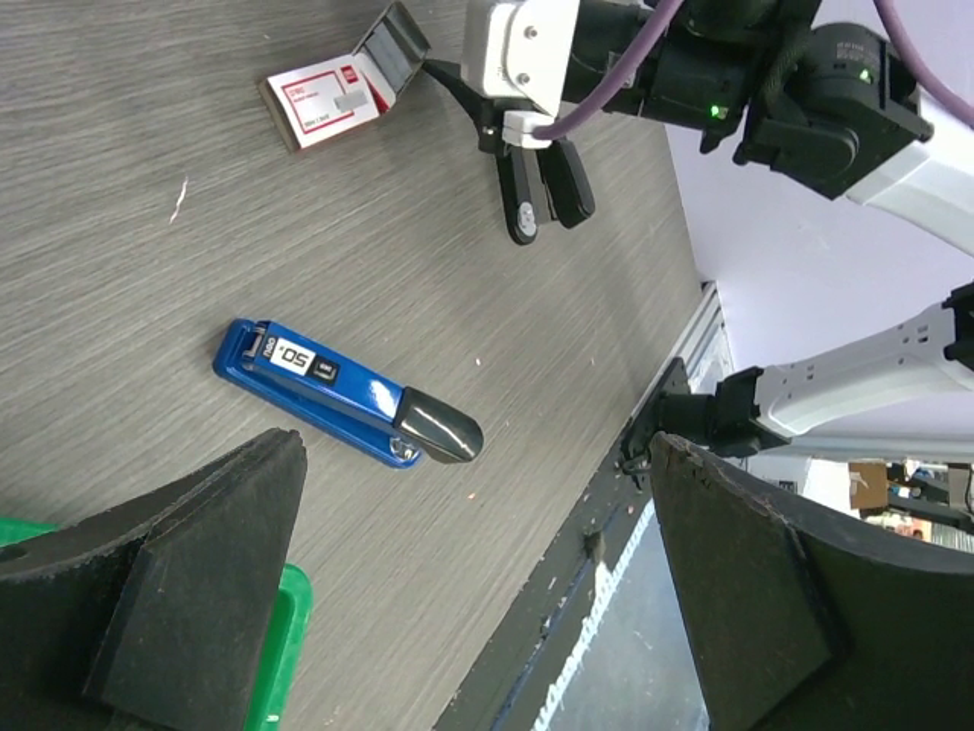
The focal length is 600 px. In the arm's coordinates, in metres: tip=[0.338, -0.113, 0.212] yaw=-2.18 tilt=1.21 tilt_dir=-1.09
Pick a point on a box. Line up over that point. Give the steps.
Box: pixel (329, 98)
Spot straight below the gripper: (147, 437)
Offset right in the picture ≈ 0.082 m
Offset up in the picture ≈ 0.196 m
Picture right, in the arm's axes = (cos(yaw), sin(yaw)) = (cos(-2.18), sin(-2.18)) = (-0.572, -0.820)
Picture up, in the arm's axes = (-sin(yaw), cos(yaw)) = (0.820, -0.572)
Move = offset right × picture right + offset up × picture up = 0.082 × (-0.572, -0.820) + 0.196 × (0.820, -0.572) = (0.114, -0.179) m
New position = tip + move = (0.338, -0.113) + (0.114, -0.179) = (0.452, -0.292) m
Length of the move = √(0.114² + (-0.179)²) = 0.212 m
Lined up before the move (within 0.02 m)? 0.212 ≥ 0.02, so no
